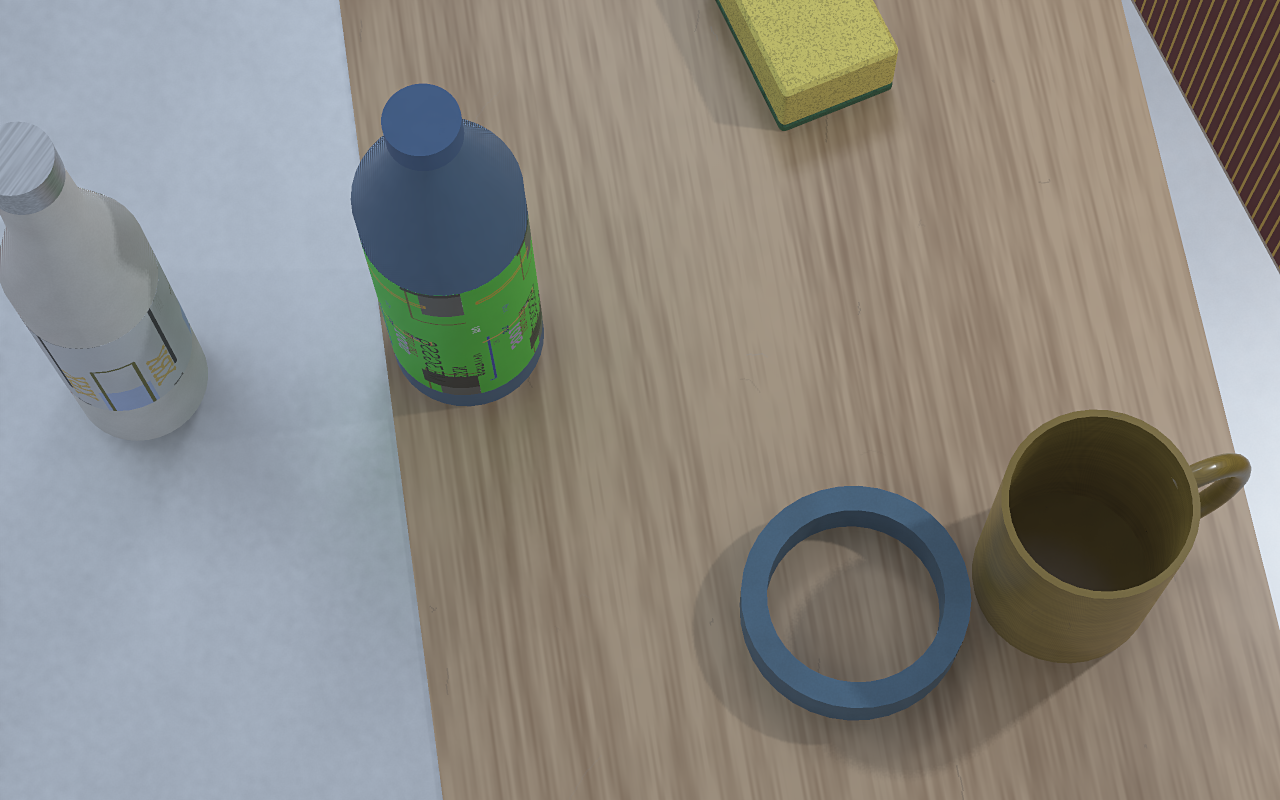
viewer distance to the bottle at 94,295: 97.6 cm
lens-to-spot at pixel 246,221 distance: 115.1 cm
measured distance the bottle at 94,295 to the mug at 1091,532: 43.9 cm
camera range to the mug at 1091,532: 108.7 cm
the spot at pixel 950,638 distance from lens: 105.2 cm
